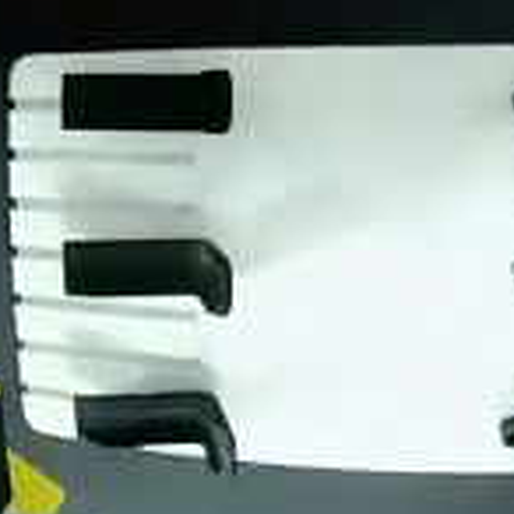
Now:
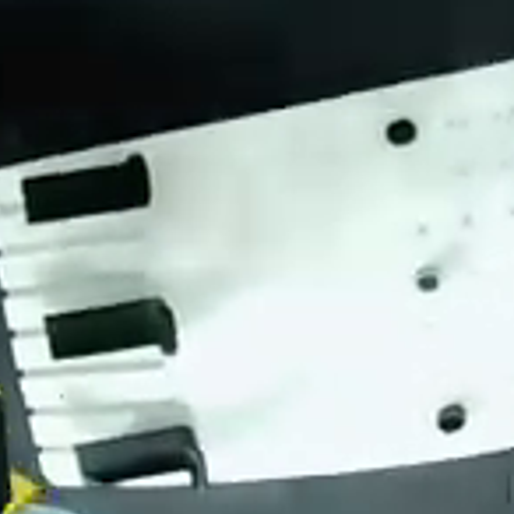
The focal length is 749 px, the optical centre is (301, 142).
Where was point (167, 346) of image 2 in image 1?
[211, 300]
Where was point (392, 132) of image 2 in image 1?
out of view
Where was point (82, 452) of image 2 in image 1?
[80, 403]
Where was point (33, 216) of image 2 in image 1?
[69, 120]
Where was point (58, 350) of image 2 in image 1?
[72, 283]
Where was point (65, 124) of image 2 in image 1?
[121, 24]
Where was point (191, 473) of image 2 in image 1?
[208, 448]
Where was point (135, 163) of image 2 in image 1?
[214, 77]
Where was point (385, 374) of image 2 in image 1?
[456, 371]
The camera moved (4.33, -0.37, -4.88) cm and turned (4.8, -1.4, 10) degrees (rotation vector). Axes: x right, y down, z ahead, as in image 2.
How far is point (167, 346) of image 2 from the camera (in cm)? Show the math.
In image 1: (211, 300)
Lens distortion: too large to triangulate
Depth by eye ≈ 28.2 cm
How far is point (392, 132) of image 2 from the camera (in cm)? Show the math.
In image 1: out of view, so can't triangulate
Depth by eye ≈ 29.2 cm
